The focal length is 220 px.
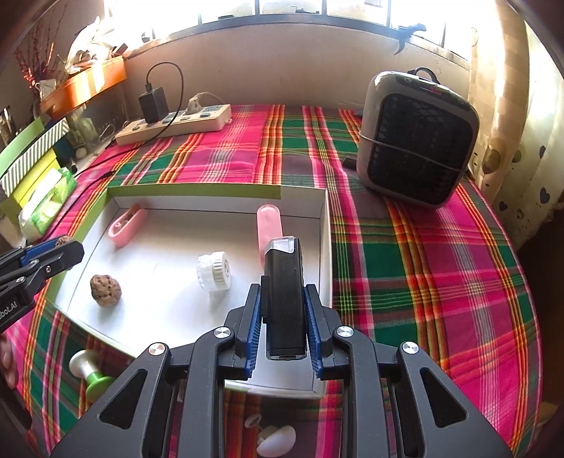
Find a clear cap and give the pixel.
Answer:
(281, 245)

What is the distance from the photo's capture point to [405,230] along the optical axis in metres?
0.186

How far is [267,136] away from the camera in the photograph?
0.305 metres

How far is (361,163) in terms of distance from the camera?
204 mm

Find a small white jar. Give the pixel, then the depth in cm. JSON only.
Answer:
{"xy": [214, 271], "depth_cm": 13.7}

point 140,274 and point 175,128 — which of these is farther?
point 175,128

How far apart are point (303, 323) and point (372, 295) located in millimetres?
81

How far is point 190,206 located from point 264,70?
0.380 meters

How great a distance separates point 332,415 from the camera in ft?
0.326

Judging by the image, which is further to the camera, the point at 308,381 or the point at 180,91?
the point at 180,91

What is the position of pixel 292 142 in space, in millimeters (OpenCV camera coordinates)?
(18, -136, 294)

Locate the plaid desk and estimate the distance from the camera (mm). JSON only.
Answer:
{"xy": [423, 282], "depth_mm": 153}

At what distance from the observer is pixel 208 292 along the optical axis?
15.3 cm

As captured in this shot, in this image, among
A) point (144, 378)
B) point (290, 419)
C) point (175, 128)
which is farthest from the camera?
point (175, 128)

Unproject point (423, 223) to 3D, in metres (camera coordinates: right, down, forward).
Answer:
(0.152, -0.013, 0.194)

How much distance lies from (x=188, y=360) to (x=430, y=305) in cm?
17.3

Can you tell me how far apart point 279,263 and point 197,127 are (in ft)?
1.055

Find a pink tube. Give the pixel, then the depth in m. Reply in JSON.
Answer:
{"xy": [269, 226], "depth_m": 0.160}

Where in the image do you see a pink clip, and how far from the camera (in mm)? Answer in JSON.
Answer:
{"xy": [126, 224], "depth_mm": 184}

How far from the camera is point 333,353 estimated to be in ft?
0.227

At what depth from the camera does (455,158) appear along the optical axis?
5.58 inches

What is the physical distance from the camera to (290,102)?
1.390 ft
